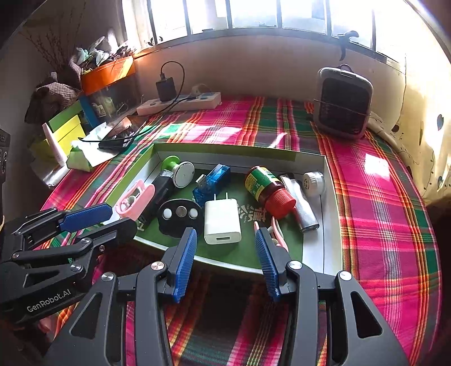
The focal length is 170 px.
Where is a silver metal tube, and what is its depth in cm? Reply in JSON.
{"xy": [302, 204], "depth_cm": 17.2}
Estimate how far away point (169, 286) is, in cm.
6.8
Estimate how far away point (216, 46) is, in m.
0.39
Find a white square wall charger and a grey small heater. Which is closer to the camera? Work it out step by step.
White square wall charger: pixel (223, 221), depth ≈ 15.6 cm
Grey small heater: pixel (342, 103), depth ≈ 23.4 cm
Compare the depths: 15.6 < 23.4
Closer to the camera: white square wall charger
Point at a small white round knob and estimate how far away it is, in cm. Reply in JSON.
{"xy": [313, 182], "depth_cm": 17.2}
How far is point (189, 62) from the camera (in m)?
0.44
